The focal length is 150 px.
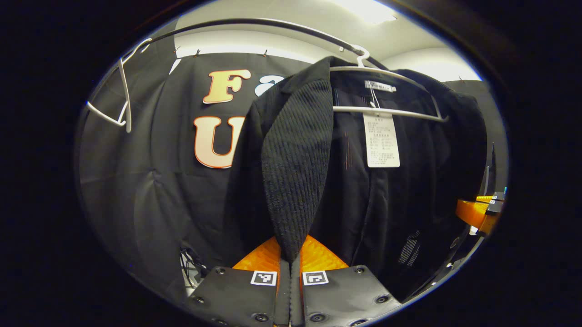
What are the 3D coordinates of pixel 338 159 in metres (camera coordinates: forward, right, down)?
(0.192, 0.068, -0.011)

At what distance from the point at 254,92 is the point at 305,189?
0.826 metres

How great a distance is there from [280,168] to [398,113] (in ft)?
0.651

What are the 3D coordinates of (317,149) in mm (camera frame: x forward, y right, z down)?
(121, 24, -16)

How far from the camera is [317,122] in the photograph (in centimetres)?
12.6

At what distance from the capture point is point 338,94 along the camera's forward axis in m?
0.194

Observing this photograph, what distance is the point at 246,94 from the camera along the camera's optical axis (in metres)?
0.712

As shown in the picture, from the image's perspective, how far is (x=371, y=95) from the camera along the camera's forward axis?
182mm

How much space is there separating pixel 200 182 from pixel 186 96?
577 millimetres

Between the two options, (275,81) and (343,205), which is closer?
(343,205)

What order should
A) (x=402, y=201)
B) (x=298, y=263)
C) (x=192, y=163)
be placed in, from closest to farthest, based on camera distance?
(x=298, y=263) < (x=402, y=201) < (x=192, y=163)

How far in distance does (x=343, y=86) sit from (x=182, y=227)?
994 mm

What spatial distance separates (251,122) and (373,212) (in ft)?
0.780

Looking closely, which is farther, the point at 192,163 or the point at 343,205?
the point at 192,163

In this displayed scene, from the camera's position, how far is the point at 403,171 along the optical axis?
17.3 centimetres

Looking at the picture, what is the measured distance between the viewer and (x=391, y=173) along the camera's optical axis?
0.578 feet

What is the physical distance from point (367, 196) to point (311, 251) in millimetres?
129

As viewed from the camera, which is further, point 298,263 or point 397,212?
point 397,212

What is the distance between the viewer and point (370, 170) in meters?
0.180

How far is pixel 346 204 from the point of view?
0.606 ft

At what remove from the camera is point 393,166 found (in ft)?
0.563

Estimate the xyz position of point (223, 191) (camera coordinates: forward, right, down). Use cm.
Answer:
(68.1, -34.0, 14.7)

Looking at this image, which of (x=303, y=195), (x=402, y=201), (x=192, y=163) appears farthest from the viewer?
(x=192, y=163)
